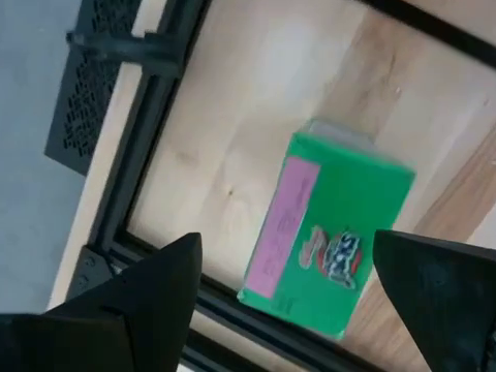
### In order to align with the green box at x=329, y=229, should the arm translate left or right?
I'd say right.

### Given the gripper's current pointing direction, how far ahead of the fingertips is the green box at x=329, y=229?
About 0.029 m along the axis.

